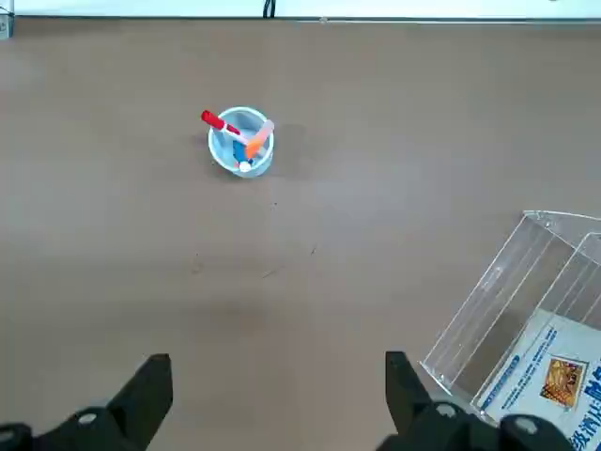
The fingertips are 18 inches off the work surface.
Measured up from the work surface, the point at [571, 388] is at 7 inches.
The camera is 24 inches above the work surface.
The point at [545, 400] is 6 inches above the work surface.
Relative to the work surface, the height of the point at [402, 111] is 0 inches.
